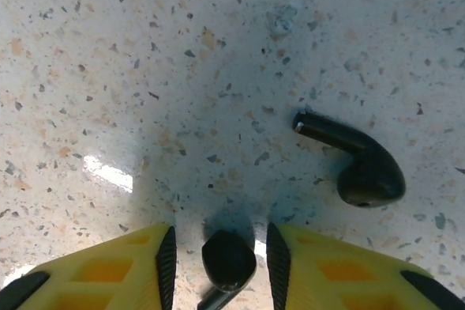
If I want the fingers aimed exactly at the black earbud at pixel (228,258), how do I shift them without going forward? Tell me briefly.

Adjust 2 mm to the right and 1 mm down.

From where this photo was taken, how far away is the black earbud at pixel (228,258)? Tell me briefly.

88 mm.

